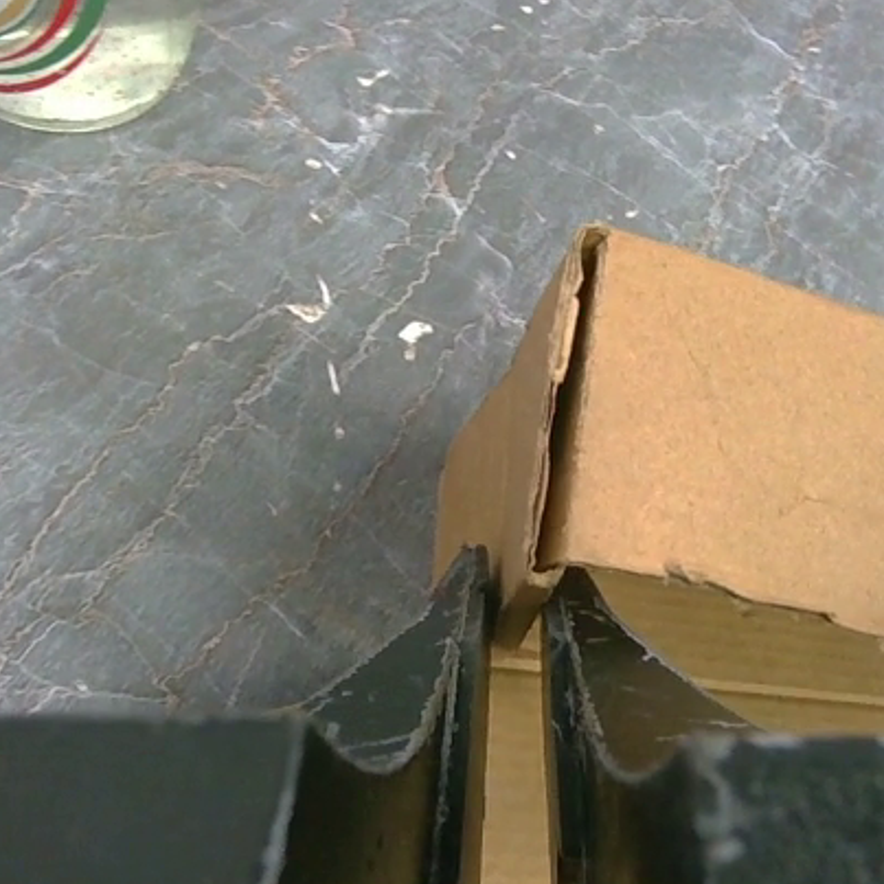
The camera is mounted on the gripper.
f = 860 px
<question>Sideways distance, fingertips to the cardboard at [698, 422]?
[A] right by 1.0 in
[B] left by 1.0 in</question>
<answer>A</answer>
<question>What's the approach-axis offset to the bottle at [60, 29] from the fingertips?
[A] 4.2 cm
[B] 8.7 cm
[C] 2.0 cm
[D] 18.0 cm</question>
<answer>B</answer>
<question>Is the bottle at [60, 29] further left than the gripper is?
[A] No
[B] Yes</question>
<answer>B</answer>
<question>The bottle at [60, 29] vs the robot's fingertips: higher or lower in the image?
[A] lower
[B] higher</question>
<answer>B</answer>
